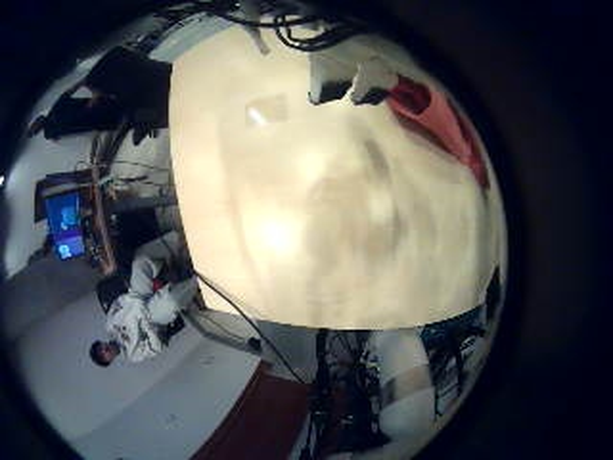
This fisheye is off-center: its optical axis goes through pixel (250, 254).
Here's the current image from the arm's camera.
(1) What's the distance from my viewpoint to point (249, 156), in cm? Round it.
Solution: 18 centimetres
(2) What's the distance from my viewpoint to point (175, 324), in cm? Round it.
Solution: 114 centimetres
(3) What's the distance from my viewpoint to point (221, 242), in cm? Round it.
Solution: 26 centimetres
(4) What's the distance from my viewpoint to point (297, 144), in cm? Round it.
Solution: 15 centimetres
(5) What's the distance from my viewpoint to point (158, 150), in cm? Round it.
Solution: 126 centimetres
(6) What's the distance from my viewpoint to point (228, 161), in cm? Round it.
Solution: 20 centimetres
